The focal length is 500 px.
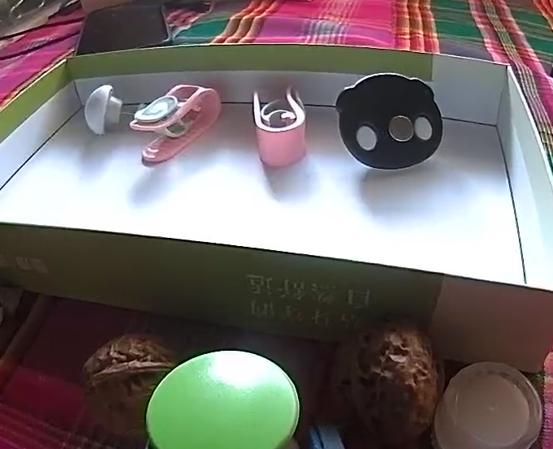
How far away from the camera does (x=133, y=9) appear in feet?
1.374

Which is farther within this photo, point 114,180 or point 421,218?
point 114,180

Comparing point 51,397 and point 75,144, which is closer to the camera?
point 51,397

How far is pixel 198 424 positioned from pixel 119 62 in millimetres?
226

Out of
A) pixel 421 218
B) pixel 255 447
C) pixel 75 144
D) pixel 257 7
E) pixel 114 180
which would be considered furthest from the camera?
pixel 257 7

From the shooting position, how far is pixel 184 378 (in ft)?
0.347

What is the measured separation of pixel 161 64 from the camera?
10.20 inches

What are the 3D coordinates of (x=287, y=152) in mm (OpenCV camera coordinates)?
(5, -31, 212)

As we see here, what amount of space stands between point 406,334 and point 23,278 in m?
0.131

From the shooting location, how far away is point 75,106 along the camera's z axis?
0.280m

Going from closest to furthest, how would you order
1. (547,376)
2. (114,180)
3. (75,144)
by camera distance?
(547,376) < (114,180) < (75,144)

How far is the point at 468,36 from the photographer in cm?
34.1

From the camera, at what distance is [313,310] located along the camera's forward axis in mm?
135

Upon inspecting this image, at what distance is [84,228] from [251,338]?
0.060m

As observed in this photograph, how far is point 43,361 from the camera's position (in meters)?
0.149

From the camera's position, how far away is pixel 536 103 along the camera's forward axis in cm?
25.9

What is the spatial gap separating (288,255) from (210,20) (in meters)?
0.327

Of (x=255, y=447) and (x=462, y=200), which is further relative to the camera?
(x=462, y=200)

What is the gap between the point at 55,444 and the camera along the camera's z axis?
0.125 metres

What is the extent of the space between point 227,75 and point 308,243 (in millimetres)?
120

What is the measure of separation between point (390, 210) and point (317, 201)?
29 mm

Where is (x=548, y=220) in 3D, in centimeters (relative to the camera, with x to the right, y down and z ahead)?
(8.5, -0.4, 14.1)

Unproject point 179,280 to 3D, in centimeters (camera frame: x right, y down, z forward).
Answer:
(-2.8, 1.6, 14.1)
